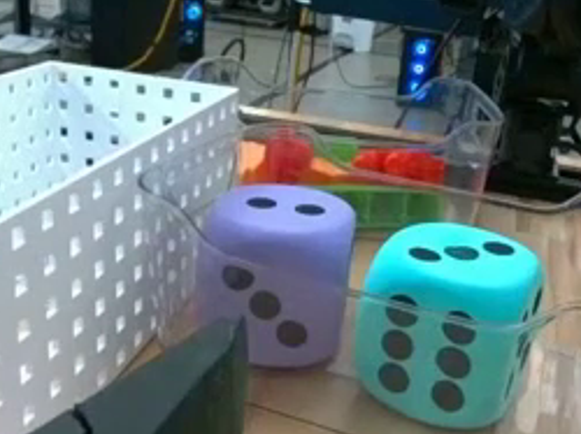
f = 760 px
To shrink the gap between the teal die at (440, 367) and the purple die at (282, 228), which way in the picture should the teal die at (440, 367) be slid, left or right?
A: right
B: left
B
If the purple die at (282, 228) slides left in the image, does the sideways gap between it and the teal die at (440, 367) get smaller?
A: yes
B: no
B
